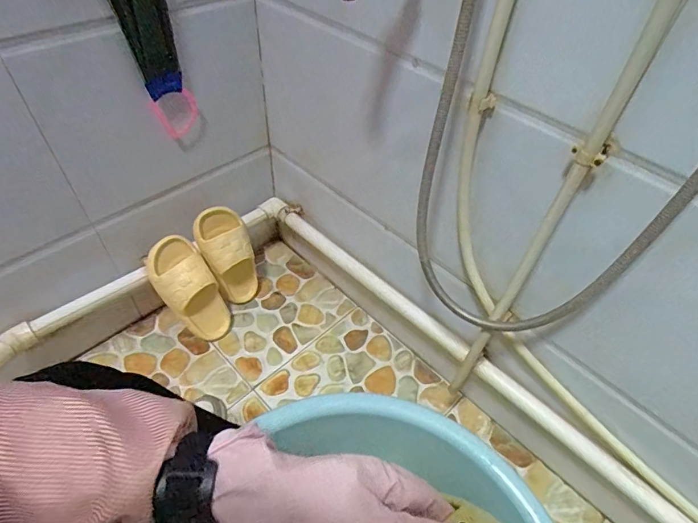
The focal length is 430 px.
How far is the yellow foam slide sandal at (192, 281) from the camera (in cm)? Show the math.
Endpoints: (157, 242), (221, 337)
Actual size ~ 24.5 cm
Apparent size = sqrt((221 - 157)**2 + (337 - 242)**2) = 115 px
Distance from the camera = focal length * actual size / apparent size = 430 * 24.5 / 115 = 91.6 cm
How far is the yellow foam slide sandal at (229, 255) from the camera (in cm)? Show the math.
Endpoints: (206, 209), (255, 296)
Actual size ~ 22.5 cm
Apparent size = sqrt((255 - 206)**2 + (296 - 209)**2) = 100 px
Distance from the camera = focal length * actual size / apparent size = 430 * 22.5 / 100 = 96.8 cm
